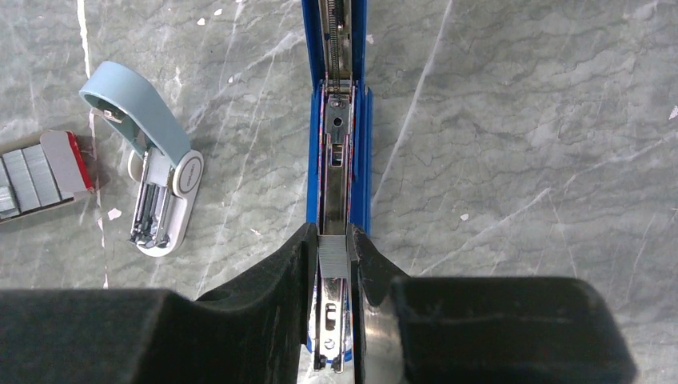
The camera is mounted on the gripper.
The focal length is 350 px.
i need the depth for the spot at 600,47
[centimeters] Around 17.6 centimeters
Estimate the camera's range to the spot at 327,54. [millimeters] Around 149 millimeters
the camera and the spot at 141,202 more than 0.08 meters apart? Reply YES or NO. YES
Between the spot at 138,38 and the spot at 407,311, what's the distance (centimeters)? Around 22.3 centimeters
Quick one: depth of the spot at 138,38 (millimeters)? Around 193 millimeters
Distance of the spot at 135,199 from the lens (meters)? Around 0.202 meters
